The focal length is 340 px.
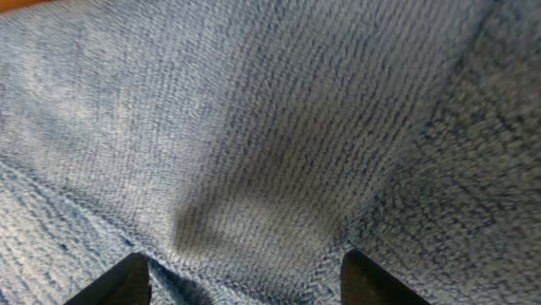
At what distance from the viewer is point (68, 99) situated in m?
0.112

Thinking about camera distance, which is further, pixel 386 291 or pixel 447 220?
pixel 447 220

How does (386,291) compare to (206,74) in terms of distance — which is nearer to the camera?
(386,291)

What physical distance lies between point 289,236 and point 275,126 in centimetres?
3.4

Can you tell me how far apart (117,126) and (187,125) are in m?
0.025

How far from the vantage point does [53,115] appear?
0.378 ft

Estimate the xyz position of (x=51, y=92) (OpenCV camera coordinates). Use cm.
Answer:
(-7.8, -2.1, 11.4)

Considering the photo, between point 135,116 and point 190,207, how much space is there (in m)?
0.034

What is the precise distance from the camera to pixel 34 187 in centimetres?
12.5

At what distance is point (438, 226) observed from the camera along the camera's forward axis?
0.103m

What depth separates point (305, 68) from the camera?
9.7 cm

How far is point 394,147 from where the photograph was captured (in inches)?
3.86

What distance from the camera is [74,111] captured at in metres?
0.112

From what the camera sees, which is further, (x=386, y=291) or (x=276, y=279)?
(x=276, y=279)

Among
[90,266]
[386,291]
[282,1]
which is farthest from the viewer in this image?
[90,266]

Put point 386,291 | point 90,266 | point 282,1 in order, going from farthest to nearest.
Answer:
point 90,266, point 282,1, point 386,291

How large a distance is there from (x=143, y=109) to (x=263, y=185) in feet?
0.148

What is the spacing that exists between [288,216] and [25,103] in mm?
103

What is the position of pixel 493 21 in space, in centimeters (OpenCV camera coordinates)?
(5.5, -3.3, 9.0)

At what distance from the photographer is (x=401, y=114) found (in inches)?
3.77

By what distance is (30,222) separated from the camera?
0.418 feet

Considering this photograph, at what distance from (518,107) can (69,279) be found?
0.161m

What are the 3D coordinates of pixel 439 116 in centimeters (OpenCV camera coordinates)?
(4.5, -1.0, 9.5)
